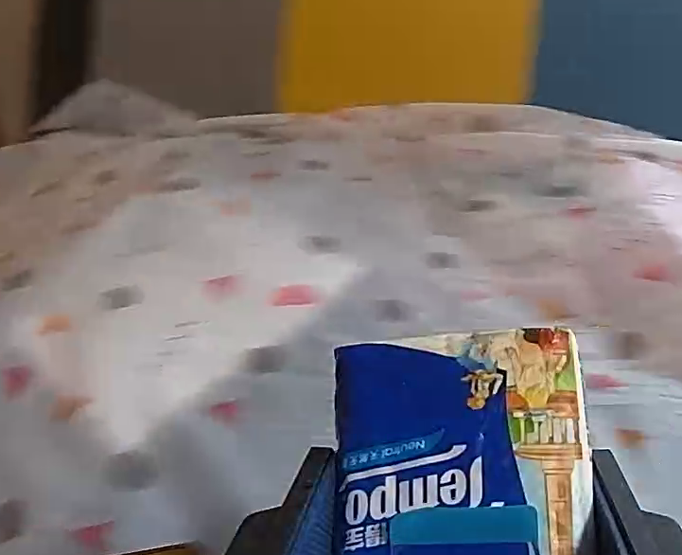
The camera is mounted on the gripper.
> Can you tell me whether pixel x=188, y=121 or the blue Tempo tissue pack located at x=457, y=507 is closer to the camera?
the blue Tempo tissue pack located at x=457, y=507
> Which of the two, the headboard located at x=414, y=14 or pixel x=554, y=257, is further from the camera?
the headboard located at x=414, y=14
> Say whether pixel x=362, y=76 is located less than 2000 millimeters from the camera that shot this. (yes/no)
yes
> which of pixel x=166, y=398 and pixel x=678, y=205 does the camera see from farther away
pixel x=678, y=205
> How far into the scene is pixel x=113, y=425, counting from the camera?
about 383 millimeters
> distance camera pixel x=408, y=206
about 705 millimeters
